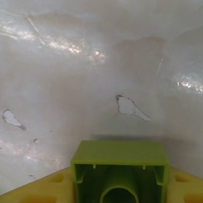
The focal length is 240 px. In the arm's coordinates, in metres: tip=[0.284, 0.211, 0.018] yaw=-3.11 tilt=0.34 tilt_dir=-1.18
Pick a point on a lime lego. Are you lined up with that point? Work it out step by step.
Lime lego: pixel (120, 156)
Going straight down, the gripper lands at: (113, 180)
Offset right in the picture ≈ 0.003 m
Offset up in the picture ≈ 0.015 m
Picture right, in the arm's axes = (cos(yaw), sin(yaw)) = (cos(-3.11), sin(-3.11)) = (-1.000, -0.032)
Picture up, in the arm's axes = (-sin(yaw), cos(yaw)) = (0.032, -1.000)
Move = offset right · picture right + offset up · picture up = 0.003 · (-1.000, -0.032) + 0.015 · (0.032, -1.000) = (-0.003, -0.015) m
New position = tip + move = (0.284, 0.211) + (-0.003, -0.015) = (0.281, 0.196) m
Distance to move = √((-0.003)² + (-0.015)²) = 0.015 m
Lined up (within 0.02 m)? 0.015 < 0.02, so yes
